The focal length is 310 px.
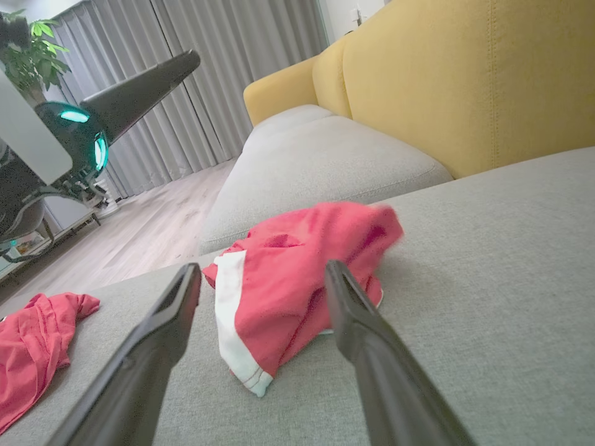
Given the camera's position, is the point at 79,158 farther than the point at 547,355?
No

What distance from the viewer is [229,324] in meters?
0.213

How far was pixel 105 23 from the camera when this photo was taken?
10.222 feet

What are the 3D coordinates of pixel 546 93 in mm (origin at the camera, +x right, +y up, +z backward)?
(380, 199, -521)

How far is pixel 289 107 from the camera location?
2.756 meters

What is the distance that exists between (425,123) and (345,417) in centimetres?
70.8

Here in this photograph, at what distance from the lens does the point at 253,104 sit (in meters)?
2.788

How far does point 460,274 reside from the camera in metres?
0.273

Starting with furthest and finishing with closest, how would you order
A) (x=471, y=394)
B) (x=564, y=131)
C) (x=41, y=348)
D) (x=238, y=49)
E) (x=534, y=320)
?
(x=238, y=49) > (x=564, y=131) > (x=41, y=348) > (x=534, y=320) > (x=471, y=394)

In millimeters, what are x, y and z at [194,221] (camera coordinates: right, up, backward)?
(-670, 11, -1947)

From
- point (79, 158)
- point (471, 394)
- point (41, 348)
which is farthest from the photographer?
point (41, 348)

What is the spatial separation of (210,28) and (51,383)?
3.738 meters

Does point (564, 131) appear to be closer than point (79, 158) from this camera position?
No

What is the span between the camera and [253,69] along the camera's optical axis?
11.221ft

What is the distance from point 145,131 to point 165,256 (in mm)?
2599

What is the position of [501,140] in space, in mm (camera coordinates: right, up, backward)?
(339, 136, -564)

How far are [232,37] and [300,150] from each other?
294.6cm

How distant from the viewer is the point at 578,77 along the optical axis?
0.513m

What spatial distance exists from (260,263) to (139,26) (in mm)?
3942

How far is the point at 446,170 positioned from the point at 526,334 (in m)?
0.515

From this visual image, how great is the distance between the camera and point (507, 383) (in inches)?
7.26

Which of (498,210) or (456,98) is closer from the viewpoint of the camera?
(498,210)

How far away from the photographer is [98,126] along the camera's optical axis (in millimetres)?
164
